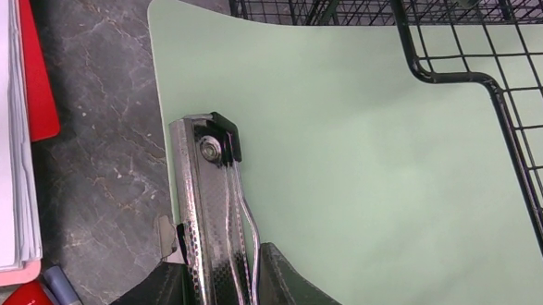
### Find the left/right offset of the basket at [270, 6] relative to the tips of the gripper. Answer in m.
0.041 m to the right.

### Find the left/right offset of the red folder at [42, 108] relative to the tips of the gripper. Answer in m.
0.132 m to the left.

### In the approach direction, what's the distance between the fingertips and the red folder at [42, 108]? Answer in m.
0.151 m.

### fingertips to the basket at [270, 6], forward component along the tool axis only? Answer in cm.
30.8 cm.

